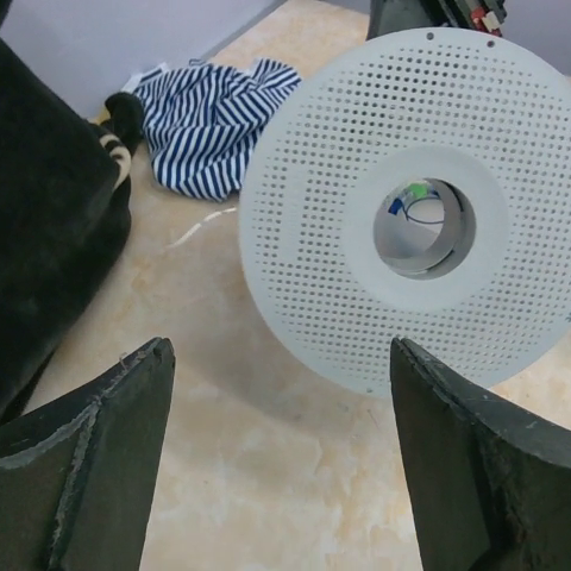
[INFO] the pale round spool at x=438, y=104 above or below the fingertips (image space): above
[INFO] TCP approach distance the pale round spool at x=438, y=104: 15.0 centimetres
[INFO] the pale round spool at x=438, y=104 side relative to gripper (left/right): right
